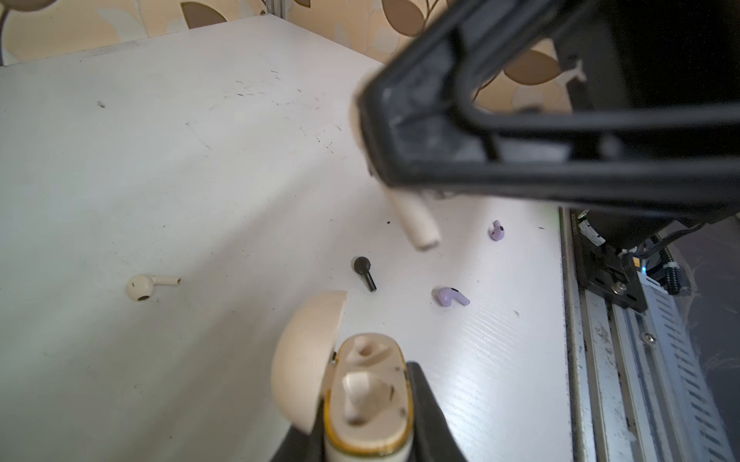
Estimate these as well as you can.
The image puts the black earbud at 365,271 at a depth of 9.4 inches.
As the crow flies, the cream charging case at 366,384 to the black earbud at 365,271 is 6.6 inches.
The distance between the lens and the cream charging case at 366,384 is 2.8 inches.
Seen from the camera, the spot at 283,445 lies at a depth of 2.3 inches.
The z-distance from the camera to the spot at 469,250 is 11.5 inches.
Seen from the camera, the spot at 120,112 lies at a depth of 12.3 inches.
